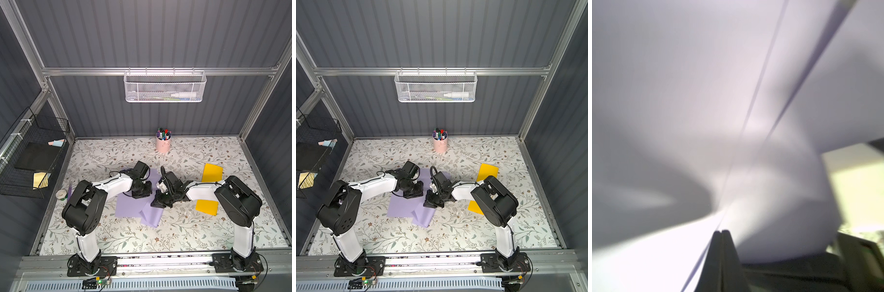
Up-down offset from the TCP line to the paper at (638,101), per the wrist camera?
Answer:
Up: 7.3 cm.
Which way must you shift to be aligned with the paper at (638,101): left or right?
Answer:
Left.
